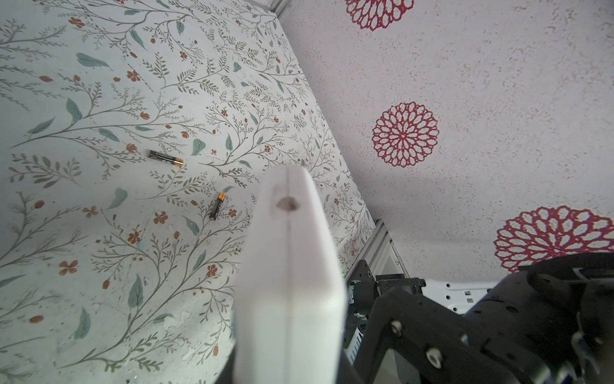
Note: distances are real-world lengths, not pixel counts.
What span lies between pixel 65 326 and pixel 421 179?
0.743 metres

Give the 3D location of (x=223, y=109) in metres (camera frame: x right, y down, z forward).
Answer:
(-0.124, -0.144, 0.409)

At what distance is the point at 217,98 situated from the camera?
1.339ft

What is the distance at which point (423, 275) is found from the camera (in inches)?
27.60

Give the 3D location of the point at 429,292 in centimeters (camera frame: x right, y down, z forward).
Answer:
(25.2, 17.1, 38.2)

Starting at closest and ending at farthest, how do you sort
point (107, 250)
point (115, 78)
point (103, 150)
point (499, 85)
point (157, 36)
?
point (107, 250)
point (103, 150)
point (115, 78)
point (157, 36)
point (499, 85)

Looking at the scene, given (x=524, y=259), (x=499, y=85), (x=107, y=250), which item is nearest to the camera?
(x=107, y=250)

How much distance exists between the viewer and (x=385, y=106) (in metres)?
0.621

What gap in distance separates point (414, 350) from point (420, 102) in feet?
2.013

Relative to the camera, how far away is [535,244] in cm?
51.7

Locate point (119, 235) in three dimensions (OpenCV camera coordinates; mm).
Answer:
(-193, 48, 246)

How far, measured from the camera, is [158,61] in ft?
1.143

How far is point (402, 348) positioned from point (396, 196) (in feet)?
2.050

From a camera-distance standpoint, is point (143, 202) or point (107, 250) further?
point (143, 202)

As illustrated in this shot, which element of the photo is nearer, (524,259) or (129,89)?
(129,89)

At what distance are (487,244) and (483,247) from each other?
14mm

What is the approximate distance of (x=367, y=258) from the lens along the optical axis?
1.907ft

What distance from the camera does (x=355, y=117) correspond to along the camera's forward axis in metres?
0.682

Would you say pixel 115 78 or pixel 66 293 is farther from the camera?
pixel 115 78

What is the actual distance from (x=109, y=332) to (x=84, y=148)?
0.632 feet

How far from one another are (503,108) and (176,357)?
2.438 feet

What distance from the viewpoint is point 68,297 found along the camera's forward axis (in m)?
0.206

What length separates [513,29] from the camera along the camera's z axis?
43.9cm
